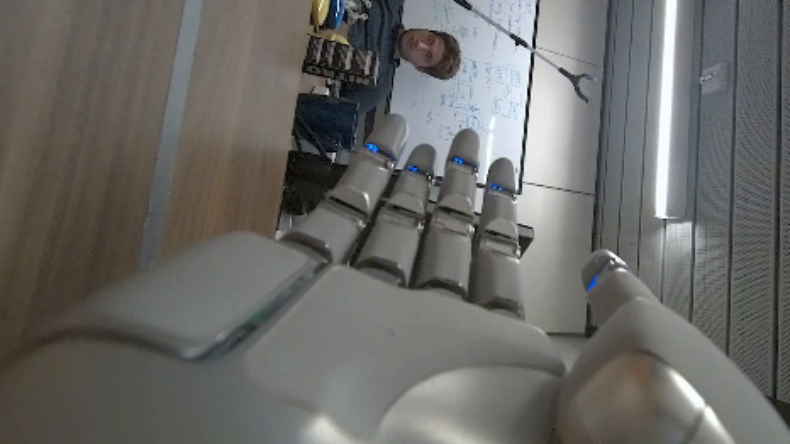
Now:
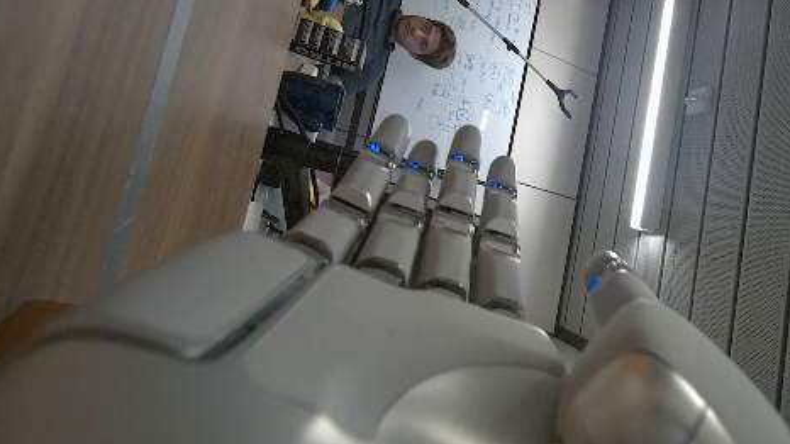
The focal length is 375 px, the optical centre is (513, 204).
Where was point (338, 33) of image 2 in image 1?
[348, 47]
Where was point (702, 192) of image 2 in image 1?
[728, 173]
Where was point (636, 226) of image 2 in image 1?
[661, 214]
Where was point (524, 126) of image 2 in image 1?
[535, 127]
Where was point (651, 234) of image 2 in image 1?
[678, 221]
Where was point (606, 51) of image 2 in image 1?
[610, 41]
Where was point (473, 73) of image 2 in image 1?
[479, 80]
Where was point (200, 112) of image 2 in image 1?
[219, 136]
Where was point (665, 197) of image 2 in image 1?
[689, 182]
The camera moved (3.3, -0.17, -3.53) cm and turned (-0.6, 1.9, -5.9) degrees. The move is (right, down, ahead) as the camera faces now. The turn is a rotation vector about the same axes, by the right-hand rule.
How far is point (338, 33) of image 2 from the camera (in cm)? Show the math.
Match in image 1: (348, 47)
Lens distortion: small, but non-square pixels can throw off triangulation
Estimated depth: about 60.8 cm
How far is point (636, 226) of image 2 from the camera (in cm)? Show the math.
Match in image 1: (661, 214)
Lens distortion: small
Corrected for the turn = (661, 214) rotated by (0.6, -1.9, 5.9) degrees = (645, 224)
Parallax in x = 645 - 636 = 9 px, too small to triangulate
Estimated depth: about 183.2 cm
